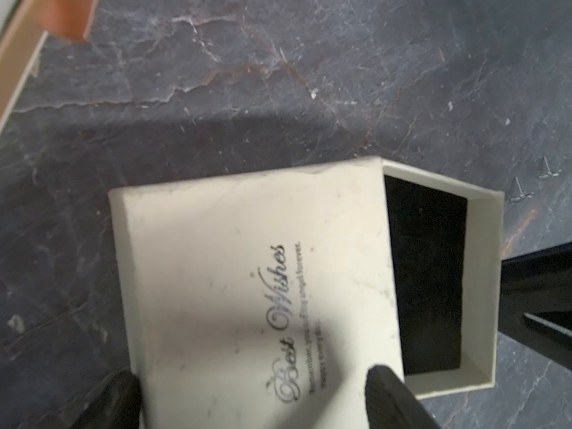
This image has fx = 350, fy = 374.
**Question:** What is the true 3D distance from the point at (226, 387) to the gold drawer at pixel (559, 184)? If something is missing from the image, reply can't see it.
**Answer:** can't see it

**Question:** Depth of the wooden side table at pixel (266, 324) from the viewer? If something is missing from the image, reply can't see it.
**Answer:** can't see it

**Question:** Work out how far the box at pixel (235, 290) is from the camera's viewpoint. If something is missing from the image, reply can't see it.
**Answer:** ~8.8 cm

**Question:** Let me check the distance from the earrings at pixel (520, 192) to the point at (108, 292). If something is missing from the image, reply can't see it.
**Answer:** ~23.3 cm

